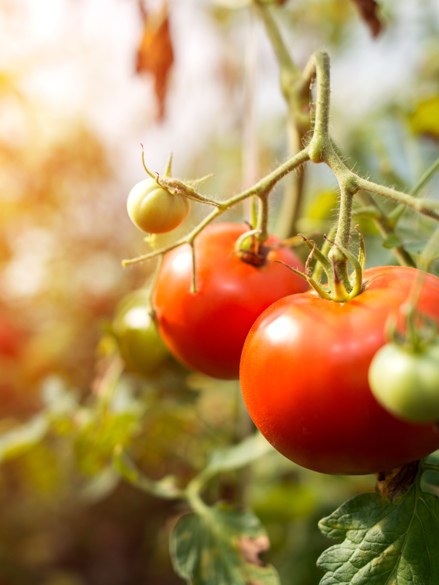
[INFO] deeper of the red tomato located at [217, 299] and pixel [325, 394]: red tomato located at [217, 299]
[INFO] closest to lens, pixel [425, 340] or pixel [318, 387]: pixel [425, 340]
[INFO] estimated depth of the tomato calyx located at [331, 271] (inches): 9
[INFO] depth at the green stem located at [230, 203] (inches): 9
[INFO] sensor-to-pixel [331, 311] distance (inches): 8
